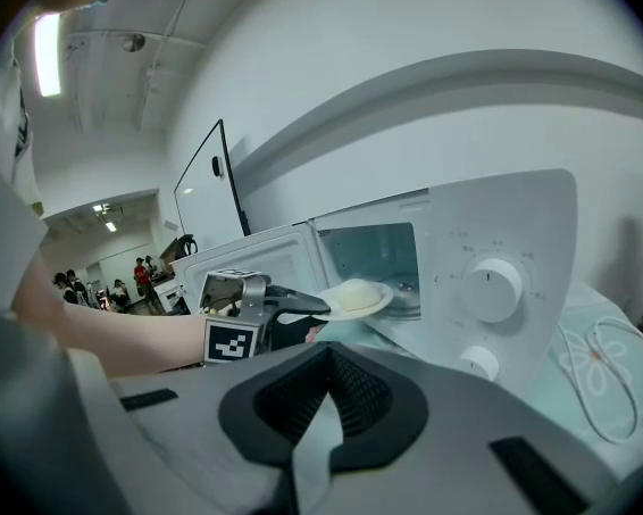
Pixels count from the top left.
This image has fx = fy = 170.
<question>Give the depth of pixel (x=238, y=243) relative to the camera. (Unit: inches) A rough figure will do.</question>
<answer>15 in.</answer>
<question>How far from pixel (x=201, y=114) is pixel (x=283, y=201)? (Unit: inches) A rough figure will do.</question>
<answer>50 in.</answer>
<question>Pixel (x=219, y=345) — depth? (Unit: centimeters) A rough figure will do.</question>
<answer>15 cm.</answer>
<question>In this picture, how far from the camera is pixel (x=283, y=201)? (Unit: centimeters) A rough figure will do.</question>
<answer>105 cm.</answer>
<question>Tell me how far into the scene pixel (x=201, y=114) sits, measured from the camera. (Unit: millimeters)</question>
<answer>1093 mm.</answer>
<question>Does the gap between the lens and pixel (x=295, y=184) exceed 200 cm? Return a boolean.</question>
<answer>False</answer>
